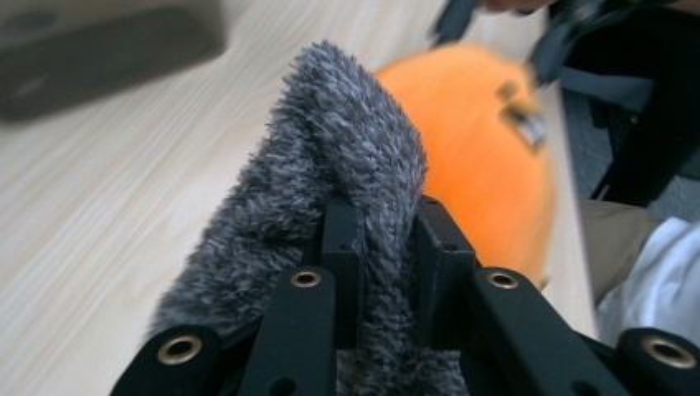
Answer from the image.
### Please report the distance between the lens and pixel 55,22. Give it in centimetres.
Maybe 23.3 centimetres.

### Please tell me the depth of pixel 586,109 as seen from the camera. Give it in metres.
Maybe 1.377 metres.

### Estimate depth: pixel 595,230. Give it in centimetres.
It's 34.0 centimetres away.

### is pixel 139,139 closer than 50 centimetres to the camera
Yes.

